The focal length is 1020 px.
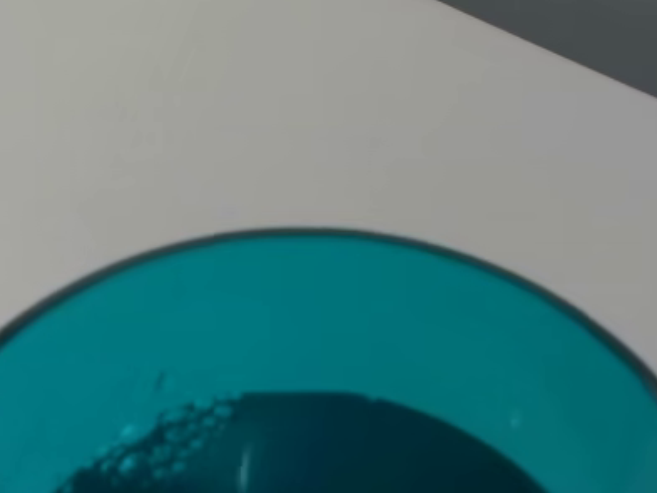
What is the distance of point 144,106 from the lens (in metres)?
0.327

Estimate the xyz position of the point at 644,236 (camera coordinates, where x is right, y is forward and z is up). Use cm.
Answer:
(8.8, 28.6, 0.3)

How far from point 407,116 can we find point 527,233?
64mm

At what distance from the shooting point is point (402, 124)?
0.323 m

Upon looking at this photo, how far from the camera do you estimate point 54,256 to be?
0.899ft

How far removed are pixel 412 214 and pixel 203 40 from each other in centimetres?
11.3

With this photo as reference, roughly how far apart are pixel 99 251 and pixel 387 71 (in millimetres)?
123

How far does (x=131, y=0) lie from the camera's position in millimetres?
375

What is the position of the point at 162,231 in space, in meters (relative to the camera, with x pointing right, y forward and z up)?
(-0.046, 0.283, 0.004)

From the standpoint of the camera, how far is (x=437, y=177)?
0.303 m

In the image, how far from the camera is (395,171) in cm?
30.5

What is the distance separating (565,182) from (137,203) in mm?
125

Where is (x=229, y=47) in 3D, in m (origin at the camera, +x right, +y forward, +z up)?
(-0.034, 0.353, 0.068)

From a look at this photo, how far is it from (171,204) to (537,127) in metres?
0.118

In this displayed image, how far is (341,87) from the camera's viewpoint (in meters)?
0.338

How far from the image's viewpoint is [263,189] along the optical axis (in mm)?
297

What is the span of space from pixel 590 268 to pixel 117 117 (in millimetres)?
152

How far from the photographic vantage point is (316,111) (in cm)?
32.7
